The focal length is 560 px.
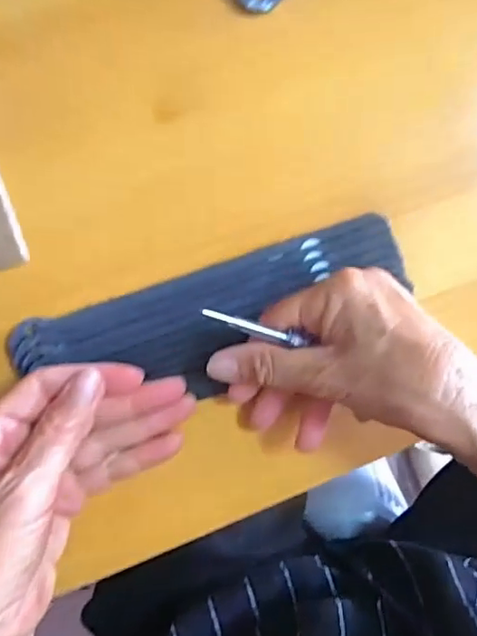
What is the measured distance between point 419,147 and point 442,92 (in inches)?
1.30

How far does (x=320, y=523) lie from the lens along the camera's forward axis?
0.538m

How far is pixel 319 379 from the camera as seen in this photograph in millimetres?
252

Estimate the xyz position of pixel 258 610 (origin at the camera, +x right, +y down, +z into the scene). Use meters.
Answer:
(0.015, 0.190, 0.368)

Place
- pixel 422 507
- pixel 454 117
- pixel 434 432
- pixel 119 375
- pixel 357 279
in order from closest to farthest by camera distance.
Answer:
1. pixel 434 432
2. pixel 357 279
3. pixel 119 375
4. pixel 454 117
5. pixel 422 507

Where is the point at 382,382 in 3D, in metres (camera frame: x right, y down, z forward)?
(0.062, 0.027, 0.233)

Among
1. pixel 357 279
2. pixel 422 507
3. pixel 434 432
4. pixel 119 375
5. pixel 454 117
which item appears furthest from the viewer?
pixel 422 507

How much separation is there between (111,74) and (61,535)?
0.767 ft

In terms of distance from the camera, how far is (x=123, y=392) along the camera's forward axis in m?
0.283

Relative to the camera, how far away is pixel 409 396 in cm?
22.7

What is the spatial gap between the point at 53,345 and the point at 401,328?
173 mm

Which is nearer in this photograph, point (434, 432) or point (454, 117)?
point (434, 432)

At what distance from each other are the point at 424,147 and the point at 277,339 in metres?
0.158

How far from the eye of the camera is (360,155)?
0.327 m

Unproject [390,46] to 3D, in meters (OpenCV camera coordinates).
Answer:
(0.086, -0.153, 0.303)

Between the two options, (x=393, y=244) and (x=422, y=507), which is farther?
(x=422, y=507)

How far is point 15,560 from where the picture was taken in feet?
0.817

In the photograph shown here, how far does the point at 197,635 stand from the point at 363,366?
0.234 meters

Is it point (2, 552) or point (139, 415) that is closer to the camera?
point (2, 552)

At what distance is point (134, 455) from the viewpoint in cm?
29.6

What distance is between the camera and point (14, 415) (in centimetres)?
27.4

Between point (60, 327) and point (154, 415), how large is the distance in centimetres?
6.5

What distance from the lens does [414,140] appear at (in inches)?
12.74
